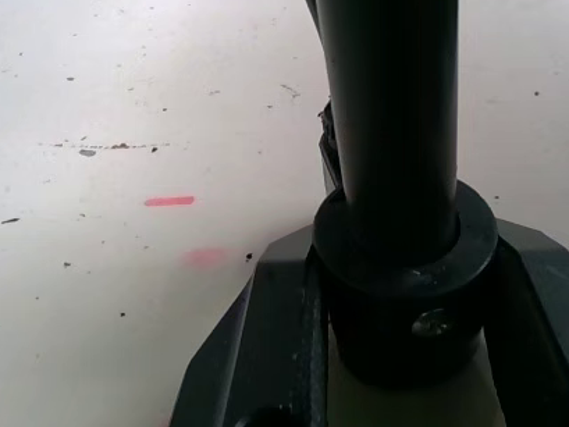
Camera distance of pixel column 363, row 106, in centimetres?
6.3 cm
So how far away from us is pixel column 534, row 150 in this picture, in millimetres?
124 mm
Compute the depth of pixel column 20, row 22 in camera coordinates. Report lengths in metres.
0.194 m
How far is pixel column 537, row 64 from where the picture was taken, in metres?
0.148 m
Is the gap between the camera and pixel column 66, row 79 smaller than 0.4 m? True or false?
True
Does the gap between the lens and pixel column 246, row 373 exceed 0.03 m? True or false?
True
